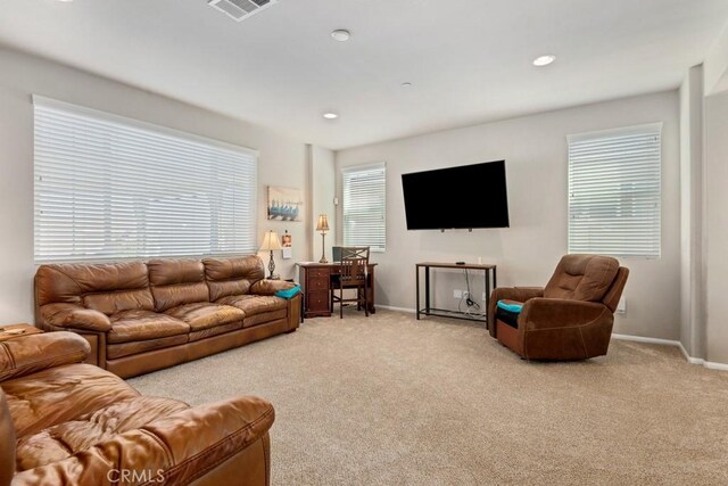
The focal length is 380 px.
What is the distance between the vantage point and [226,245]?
16.1ft

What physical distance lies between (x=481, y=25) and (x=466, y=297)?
3481mm

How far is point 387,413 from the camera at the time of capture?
2443 millimetres

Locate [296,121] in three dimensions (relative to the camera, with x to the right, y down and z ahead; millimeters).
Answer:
(-892, -1605, 4953)

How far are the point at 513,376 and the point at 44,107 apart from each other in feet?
15.4

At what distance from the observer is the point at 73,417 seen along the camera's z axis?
5.25ft

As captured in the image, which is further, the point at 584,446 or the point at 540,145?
the point at 540,145

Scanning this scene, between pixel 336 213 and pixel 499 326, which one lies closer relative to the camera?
pixel 499 326

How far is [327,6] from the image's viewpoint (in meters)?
2.51

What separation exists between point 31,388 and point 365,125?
14.4 feet

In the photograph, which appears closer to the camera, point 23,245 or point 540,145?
point 23,245

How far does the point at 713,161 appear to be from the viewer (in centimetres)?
325

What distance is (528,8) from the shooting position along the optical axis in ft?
8.32

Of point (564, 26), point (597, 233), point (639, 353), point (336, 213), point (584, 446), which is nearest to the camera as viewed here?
point (584, 446)

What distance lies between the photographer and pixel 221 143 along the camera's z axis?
4.79 m

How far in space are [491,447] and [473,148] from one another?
4065 millimetres

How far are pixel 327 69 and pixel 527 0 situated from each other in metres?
1.72

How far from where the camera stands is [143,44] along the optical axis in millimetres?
3014

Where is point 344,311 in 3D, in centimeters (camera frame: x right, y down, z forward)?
(-31, 106, 581)

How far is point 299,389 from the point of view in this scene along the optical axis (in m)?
2.83

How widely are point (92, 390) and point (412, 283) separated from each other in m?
4.50

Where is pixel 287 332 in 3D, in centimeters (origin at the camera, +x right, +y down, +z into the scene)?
(-91, 107, 448)

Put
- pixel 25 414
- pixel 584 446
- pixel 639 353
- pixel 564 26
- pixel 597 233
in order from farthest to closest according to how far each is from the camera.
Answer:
pixel 597 233
pixel 639 353
pixel 564 26
pixel 584 446
pixel 25 414
